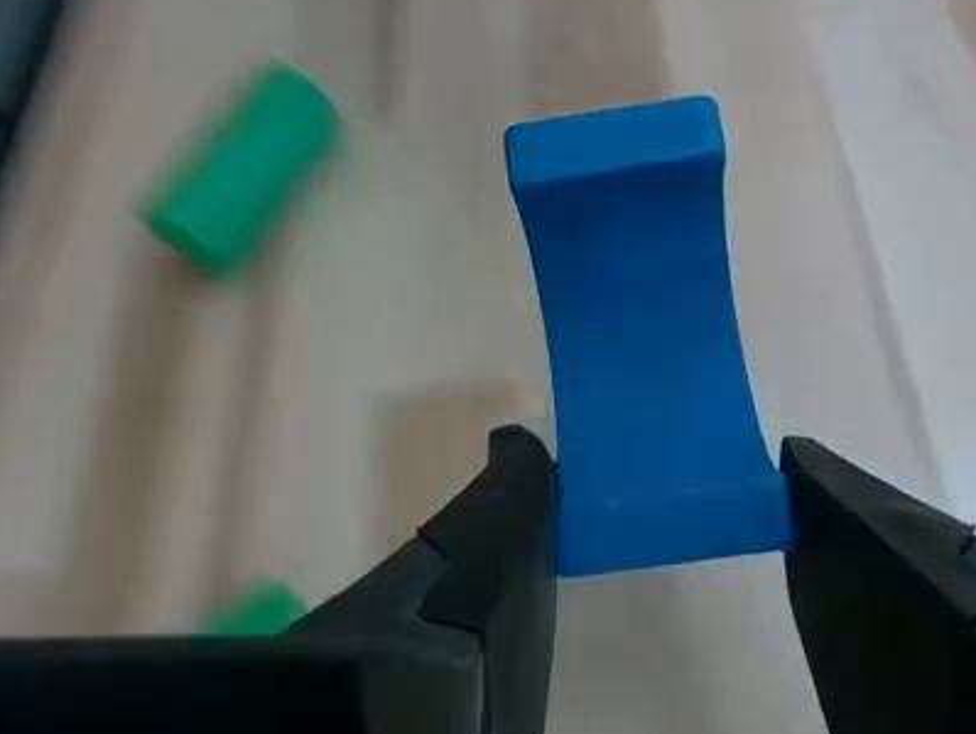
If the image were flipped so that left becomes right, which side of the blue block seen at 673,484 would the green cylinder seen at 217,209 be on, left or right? right
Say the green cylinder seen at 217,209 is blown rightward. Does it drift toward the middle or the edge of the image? the middle
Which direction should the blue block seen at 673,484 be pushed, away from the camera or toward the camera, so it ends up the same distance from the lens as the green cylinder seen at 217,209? away from the camera
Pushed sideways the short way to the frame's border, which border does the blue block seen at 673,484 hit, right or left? right
